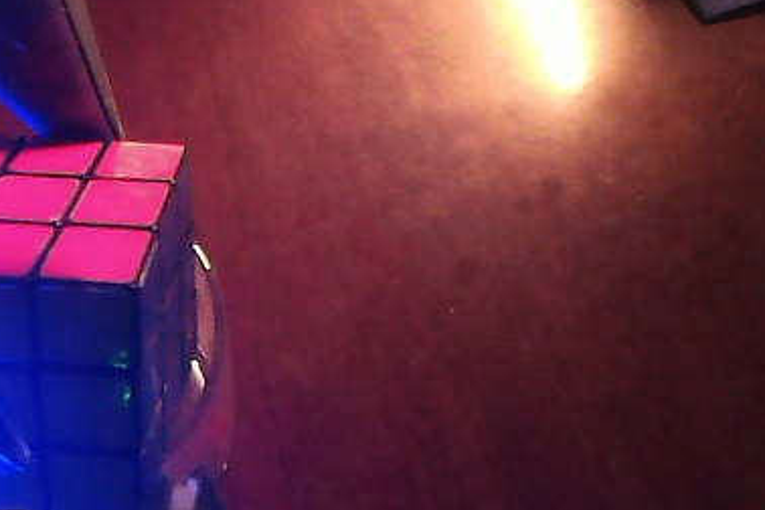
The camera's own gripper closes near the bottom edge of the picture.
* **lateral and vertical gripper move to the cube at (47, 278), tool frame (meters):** left: 0.03, down: 0.03
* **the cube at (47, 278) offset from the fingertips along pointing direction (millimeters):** 65
